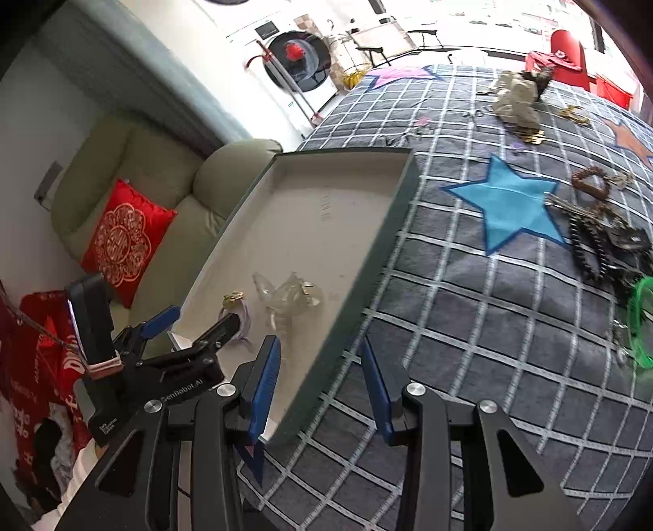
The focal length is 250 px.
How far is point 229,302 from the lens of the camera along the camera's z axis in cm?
26.9

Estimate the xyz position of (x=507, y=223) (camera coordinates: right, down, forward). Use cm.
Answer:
(16.2, -4.0, 18.1)

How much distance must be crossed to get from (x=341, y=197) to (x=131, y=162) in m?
1.05

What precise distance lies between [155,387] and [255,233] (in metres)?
0.23

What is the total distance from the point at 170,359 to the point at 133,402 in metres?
0.05

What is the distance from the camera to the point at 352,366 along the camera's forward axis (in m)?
0.19

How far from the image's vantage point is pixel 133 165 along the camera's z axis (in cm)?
78.1

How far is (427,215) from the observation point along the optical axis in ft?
0.73

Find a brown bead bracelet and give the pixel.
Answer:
[590,184]

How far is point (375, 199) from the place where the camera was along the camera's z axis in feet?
0.83

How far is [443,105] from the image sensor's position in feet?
0.97

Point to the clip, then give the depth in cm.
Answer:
(289,299), 22.2 cm

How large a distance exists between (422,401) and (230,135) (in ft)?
3.40

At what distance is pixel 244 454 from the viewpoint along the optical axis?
0.589ft

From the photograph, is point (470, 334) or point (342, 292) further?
point (342, 292)

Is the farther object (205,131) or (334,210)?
(205,131)

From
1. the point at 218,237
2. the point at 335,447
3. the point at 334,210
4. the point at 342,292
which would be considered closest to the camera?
the point at 335,447

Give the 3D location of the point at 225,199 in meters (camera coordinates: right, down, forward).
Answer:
(-0.246, -0.166, 0.574)

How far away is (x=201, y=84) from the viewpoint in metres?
0.67
